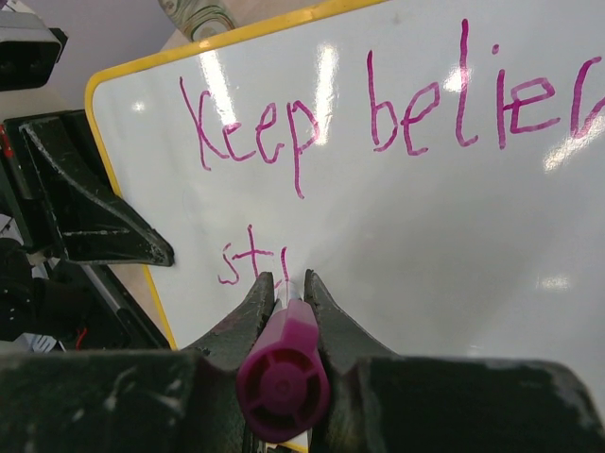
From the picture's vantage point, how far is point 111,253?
266mm

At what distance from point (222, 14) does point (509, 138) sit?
1.431ft

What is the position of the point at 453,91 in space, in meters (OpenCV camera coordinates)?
(0.058, -0.053, 0.142)

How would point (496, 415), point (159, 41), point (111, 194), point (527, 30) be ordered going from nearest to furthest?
point (496, 415) < point (527, 30) < point (111, 194) < point (159, 41)

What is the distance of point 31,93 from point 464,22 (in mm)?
272

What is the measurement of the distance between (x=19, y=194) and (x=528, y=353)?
12.36 inches

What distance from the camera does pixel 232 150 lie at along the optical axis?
19.9cm

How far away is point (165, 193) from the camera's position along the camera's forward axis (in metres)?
0.236

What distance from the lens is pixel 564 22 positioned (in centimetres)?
12.0

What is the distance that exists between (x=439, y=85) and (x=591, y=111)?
5.2cm

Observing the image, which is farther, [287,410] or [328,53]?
[328,53]

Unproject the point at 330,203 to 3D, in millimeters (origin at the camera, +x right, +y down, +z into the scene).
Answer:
(14, -13, 185)

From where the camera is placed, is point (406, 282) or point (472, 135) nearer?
point (472, 135)

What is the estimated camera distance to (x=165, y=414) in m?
0.036

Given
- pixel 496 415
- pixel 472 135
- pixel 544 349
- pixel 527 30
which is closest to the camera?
pixel 496 415

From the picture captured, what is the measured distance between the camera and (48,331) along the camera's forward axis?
0.414 metres

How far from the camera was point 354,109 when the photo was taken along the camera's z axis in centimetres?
16.1

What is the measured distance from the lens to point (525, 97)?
0.434 feet

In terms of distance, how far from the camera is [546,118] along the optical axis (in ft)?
0.432

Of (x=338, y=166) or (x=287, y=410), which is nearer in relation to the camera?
(x=287, y=410)

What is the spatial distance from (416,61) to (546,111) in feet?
0.166

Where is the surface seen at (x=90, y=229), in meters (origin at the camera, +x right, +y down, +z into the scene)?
(-0.152, 0.000, 0.262)

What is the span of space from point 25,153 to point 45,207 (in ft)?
0.122
